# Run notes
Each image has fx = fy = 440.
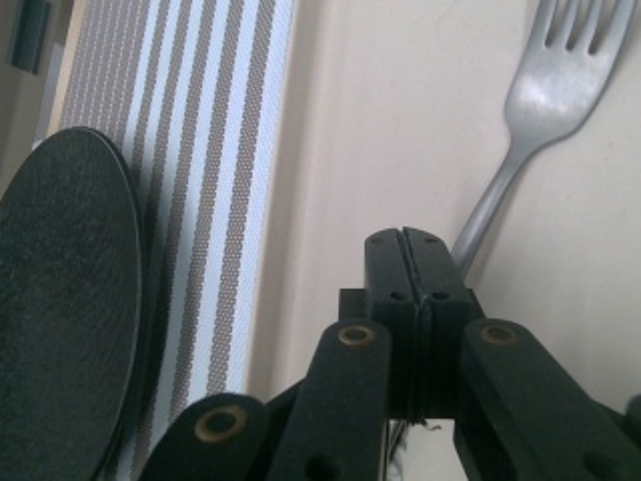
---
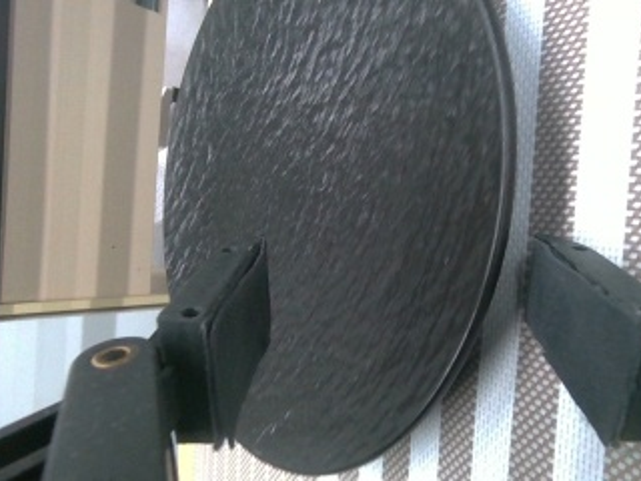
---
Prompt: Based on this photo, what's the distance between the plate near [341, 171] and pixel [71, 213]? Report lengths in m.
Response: 1.121

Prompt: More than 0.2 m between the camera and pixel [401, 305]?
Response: No

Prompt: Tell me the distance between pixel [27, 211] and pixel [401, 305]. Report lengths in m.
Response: 1.151

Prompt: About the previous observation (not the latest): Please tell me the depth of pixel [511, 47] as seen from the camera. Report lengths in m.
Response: 0.119

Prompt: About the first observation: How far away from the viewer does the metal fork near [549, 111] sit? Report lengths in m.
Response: 0.110

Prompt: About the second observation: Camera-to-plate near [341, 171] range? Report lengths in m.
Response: 0.158

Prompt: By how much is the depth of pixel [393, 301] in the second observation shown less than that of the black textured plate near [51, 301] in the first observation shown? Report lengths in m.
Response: 0.132

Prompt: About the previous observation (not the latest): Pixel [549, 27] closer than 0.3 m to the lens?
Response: Yes

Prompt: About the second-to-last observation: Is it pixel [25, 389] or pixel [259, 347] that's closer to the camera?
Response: pixel [259, 347]

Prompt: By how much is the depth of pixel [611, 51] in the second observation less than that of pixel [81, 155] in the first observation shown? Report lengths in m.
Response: 0.148

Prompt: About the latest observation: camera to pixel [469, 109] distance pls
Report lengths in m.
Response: 0.103

